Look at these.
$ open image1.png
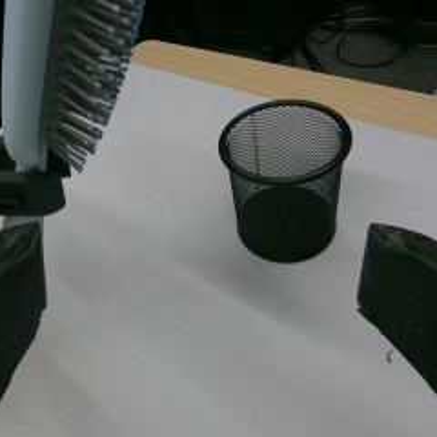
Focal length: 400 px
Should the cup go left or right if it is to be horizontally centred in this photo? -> left
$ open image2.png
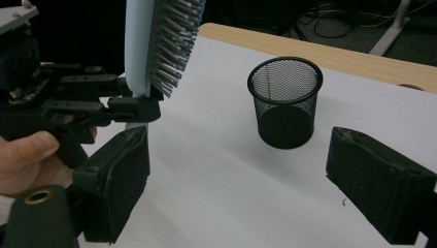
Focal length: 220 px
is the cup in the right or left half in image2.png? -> right
